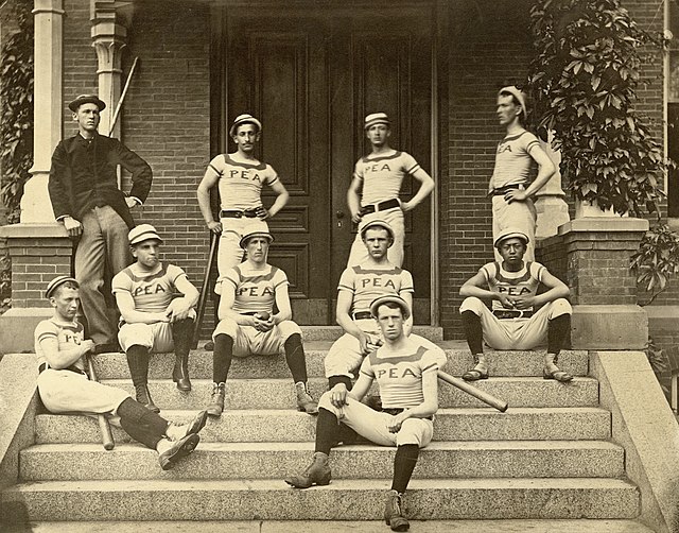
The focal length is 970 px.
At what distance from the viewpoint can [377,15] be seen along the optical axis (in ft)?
34.7

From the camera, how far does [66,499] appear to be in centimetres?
644

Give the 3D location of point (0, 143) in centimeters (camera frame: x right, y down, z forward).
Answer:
(-371, -134, 1066)

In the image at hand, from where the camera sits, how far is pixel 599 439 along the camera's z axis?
7.17m

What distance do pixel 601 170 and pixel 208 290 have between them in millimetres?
4135

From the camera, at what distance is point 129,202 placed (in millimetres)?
8383

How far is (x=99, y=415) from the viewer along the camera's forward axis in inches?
275

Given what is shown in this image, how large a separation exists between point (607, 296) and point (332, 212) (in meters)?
3.32

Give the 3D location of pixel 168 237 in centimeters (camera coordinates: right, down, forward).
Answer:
(-184, -31, 1047)

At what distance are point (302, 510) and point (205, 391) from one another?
1.49m

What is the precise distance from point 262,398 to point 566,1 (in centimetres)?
441

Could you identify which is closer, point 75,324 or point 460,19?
point 75,324

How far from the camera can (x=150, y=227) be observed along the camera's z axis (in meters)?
7.57

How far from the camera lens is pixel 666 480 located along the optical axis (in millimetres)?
6398

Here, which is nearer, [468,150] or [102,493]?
[102,493]

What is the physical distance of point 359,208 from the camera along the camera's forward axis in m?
8.51

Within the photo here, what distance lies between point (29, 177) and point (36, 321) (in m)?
2.75

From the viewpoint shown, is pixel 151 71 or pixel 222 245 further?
pixel 151 71

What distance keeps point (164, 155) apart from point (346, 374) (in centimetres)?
442

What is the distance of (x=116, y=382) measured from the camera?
7559mm

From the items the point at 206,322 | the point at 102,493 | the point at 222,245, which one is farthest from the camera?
the point at 206,322

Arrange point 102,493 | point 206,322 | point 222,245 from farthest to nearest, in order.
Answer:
1. point 206,322
2. point 222,245
3. point 102,493

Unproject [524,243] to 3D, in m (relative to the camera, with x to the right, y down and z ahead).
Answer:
(1.47, -0.18, 7.71)
